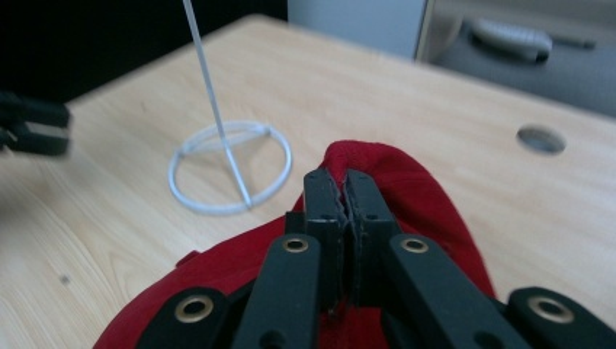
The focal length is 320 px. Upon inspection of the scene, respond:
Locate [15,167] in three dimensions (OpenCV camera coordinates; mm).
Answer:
(-341, -9, 367)

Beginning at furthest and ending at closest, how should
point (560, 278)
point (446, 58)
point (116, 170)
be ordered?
point (446, 58)
point (116, 170)
point (560, 278)

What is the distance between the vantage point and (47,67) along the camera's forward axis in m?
1.099

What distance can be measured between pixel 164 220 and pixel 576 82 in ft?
5.875

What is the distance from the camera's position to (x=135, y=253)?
28.3 centimetres

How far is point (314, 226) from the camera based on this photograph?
0.263 feet

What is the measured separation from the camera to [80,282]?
0.266 metres

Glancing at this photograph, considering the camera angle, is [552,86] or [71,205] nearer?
[71,205]

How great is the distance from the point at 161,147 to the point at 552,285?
41.2 centimetres

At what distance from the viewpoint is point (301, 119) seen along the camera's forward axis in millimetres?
404

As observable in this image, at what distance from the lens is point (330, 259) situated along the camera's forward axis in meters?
0.081

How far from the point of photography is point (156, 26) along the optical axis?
1.274 m

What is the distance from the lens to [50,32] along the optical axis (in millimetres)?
1055

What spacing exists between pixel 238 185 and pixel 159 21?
4.128ft

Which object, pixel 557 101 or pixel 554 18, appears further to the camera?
pixel 557 101

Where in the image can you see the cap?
[429, 197]

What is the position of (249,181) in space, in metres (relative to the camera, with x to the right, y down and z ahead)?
(-0.061, 0.006, 0.336)

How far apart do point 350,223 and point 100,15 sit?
4.632 ft
